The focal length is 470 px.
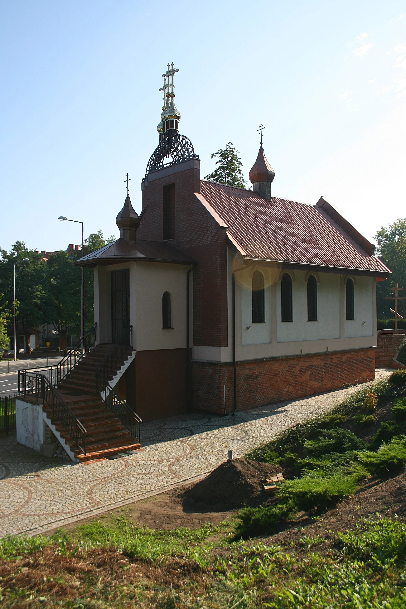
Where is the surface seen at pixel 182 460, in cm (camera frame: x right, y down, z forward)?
(-53, 397, 1179)

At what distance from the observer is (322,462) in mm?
8987

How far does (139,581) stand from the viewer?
5156mm

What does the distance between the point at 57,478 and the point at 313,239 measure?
52.9 feet

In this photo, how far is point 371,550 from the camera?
504cm

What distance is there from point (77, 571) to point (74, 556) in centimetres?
46

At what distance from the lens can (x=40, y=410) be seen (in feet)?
42.9

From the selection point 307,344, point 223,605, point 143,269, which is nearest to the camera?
point 223,605

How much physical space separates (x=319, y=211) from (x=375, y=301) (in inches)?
237

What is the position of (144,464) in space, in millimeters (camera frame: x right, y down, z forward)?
(-1438, 3966, 11499)

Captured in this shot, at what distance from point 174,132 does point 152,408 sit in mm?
12541

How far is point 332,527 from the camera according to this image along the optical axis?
19.9 ft

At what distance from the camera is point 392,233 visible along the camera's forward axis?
2793 inches

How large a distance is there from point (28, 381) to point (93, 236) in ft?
123

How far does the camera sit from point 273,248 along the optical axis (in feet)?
61.3

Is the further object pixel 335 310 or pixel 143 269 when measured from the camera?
pixel 335 310

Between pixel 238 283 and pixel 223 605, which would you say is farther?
pixel 238 283

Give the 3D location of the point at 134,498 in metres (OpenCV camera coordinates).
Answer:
(-1.38, 3.91, 9.36)

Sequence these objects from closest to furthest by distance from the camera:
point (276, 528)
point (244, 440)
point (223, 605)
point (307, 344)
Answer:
point (223, 605), point (276, 528), point (244, 440), point (307, 344)

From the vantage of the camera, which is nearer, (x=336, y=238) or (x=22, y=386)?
(x=22, y=386)

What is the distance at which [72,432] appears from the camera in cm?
1259

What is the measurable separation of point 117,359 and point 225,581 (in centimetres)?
1131

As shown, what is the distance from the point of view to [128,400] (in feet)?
52.7
